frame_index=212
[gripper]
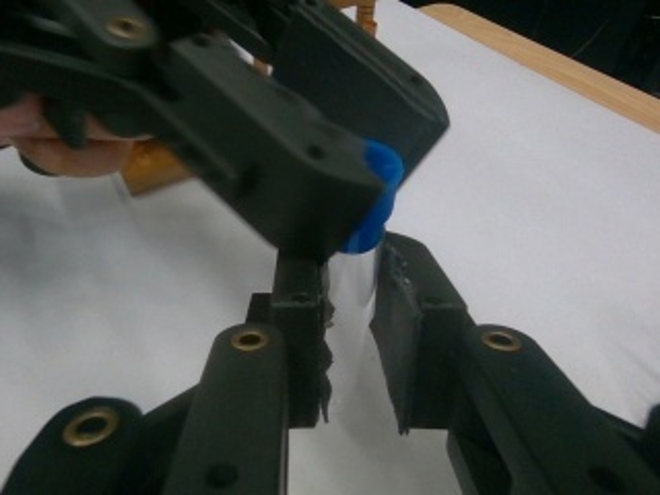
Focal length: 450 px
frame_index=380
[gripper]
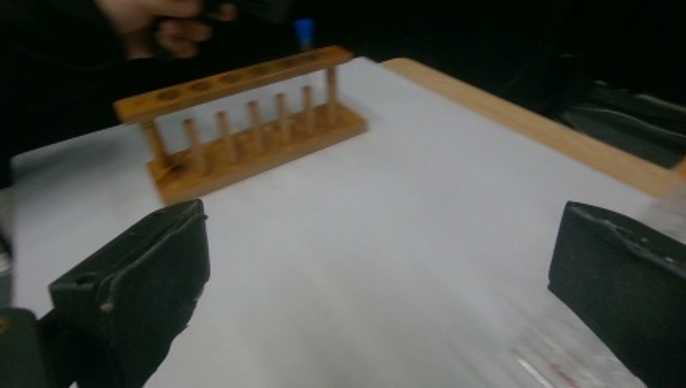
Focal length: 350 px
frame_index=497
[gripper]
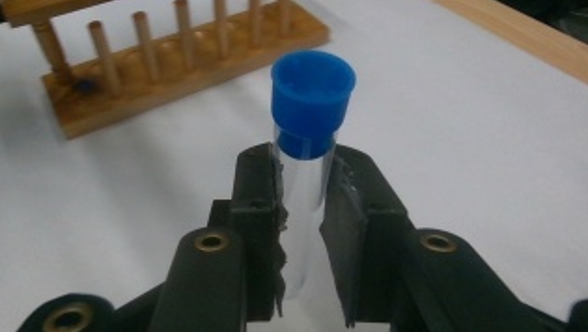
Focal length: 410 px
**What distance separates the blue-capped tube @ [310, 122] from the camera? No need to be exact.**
67 mm

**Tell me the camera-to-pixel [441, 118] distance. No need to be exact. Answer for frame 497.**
318 mm

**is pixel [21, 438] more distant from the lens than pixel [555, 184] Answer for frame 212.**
nope

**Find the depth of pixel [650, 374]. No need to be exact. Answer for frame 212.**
227 mm

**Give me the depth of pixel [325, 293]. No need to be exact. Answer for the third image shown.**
223 mm

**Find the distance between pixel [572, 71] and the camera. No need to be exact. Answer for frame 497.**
400 mm

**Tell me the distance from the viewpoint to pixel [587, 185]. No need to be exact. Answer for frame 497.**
283 mm

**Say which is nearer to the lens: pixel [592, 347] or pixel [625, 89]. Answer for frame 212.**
pixel [592, 347]

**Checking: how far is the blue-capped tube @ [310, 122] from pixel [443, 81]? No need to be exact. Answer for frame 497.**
314 mm

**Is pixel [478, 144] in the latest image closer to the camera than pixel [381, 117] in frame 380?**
yep

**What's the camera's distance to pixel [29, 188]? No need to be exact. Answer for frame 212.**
297 mm

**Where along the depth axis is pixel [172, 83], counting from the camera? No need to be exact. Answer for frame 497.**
308 mm

